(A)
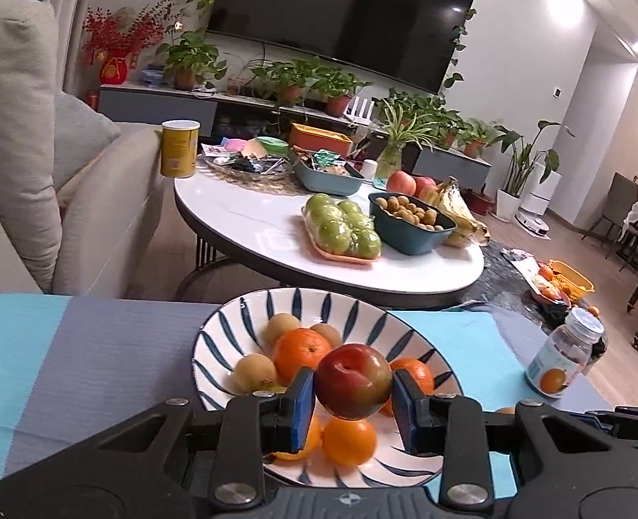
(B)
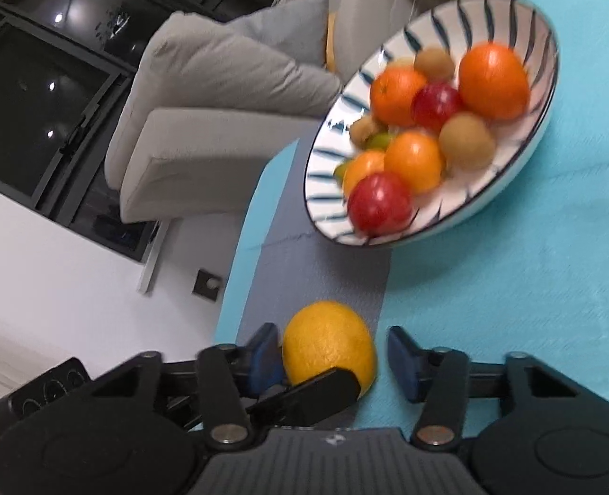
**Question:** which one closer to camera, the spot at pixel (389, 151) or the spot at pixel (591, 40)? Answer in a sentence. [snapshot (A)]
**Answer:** Of the spot at pixel (591, 40) and the spot at pixel (389, 151), the one nearer the lens is the spot at pixel (389, 151).

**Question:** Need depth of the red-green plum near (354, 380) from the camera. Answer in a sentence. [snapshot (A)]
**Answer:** The red-green plum near (354, 380) has a depth from the camera of 129 mm.

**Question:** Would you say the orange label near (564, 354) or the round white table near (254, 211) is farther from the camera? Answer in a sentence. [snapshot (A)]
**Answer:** Checking the orange label near (564, 354) against the round white table near (254, 211), the farther from the camera turns out to be the round white table.

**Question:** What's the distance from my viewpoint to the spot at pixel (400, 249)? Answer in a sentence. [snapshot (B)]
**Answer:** In camera coordinates, the spot at pixel (400, 249) has a depth of 189 mm.

